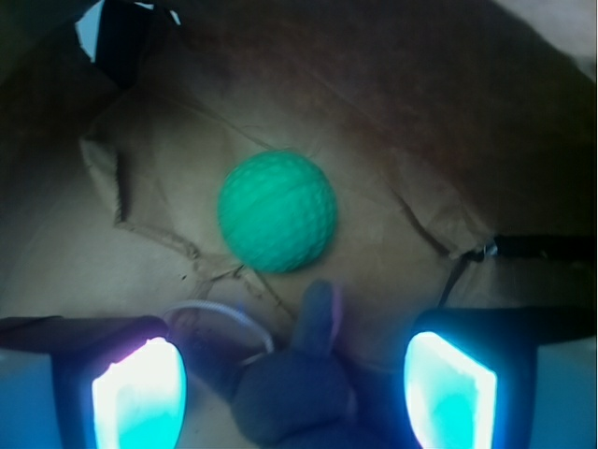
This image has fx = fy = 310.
Query: What is the distance between the camera and the point at <274, 96>? Answer in a sentence.
Result: The point at <274, 96> has a depth from the camera of 0.12 meters.
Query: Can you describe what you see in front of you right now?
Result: I'm looking down at a creased brown surface in dim light, with a round green object resting near the middle. Below it is a dark, soft-looking item with a part sticking up and a pale loop beside it. My two gripper fingers come in from the lower left and right, with bright cyan glowing areas on their inner sides.
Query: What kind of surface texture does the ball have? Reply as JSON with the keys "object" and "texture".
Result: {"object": "ball", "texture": "dimpled"}
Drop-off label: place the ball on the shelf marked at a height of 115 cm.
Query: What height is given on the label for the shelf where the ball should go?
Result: The label gives a shelf height of 115 cm.
Query: How far is the point at <249, 142> from me, looking through this camera? Answer in a sentence.
Result: The point at <249, 142> has a depth from the camera of 0.13 meters.
Query: What's the camera's distance to the green ball at <277, 211>? Answer in a sentence.
Result: The depth at the green ball at <277, 211> is 0.09 meters.
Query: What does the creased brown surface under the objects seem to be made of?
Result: It seems to be made of brown paper.
Query: Between the green ball at <277, 211> and the point at <354, 337>, what's the distance? Answer in a sentence.
Result: distance from the green ball at <277, 211> to the point at <354, 337> is roughly 0.06 meters
